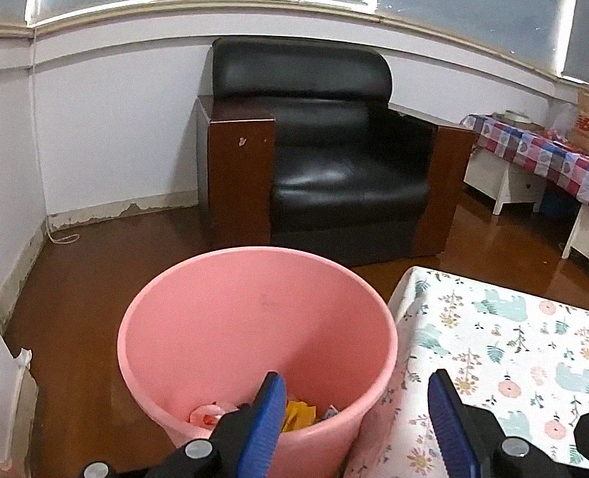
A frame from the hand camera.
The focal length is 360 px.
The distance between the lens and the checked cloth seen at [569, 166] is one hundred thirty-seven centimetres.
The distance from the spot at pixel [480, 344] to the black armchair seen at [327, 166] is ninety-eight centimetres.
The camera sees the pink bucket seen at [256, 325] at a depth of forty centimetres.
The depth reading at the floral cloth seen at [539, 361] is twenty-eight centimetres.
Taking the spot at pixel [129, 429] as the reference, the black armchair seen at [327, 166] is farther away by fifty-two centimetres.
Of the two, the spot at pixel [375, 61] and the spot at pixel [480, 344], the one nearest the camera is the spot at pixel [480, 344].
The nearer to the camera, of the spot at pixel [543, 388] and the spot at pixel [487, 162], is the spot at pixel [543, 388].
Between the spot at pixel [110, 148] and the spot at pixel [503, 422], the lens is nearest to the spot at pixel [503, 422].
